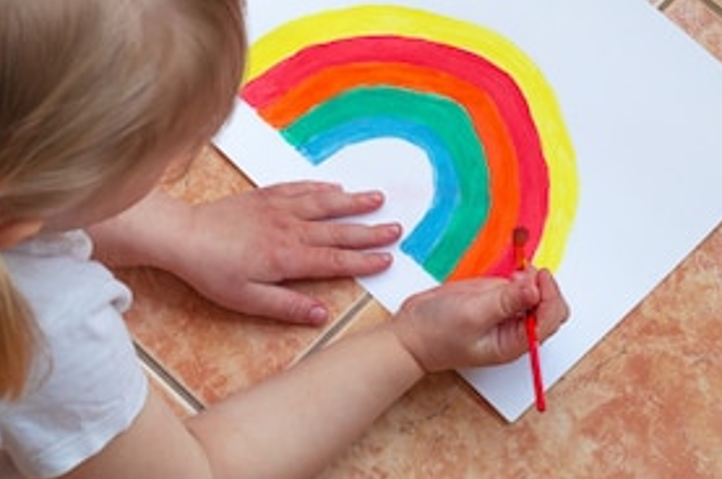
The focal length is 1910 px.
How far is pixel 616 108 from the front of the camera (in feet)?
4.06

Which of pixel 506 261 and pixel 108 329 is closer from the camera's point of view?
pixel 108 329

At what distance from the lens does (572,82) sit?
124 cm

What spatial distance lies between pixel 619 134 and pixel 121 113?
18.8 inches

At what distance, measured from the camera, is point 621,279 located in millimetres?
1202

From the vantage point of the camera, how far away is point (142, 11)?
83 cm

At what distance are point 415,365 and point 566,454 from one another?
0.11m

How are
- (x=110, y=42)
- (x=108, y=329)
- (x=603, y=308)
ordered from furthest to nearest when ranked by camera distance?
(x=603, y=308)
(x=108, y=329)
(x=110, y=42)

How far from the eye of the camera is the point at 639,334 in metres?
1.19

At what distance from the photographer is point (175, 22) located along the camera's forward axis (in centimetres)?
85

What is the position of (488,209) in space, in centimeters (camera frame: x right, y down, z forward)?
(8, -2, 122)

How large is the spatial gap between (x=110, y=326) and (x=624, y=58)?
431 mm

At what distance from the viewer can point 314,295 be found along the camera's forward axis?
122 centimetres

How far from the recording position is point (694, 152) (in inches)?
48.2

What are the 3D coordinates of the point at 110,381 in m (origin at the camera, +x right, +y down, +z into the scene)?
(-0.13, 0.07, 0.99)

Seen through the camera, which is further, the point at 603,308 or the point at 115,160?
the point at 603,308

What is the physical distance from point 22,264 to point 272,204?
29cm

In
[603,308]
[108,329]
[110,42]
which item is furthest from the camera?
[603,308]

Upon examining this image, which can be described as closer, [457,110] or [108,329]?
[108,329]

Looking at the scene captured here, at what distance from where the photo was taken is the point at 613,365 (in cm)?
119

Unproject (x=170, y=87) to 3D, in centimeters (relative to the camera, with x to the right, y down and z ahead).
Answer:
(-8, -7, 85)

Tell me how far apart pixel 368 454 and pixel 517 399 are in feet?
0.32

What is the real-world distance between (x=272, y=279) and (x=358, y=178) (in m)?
0.09
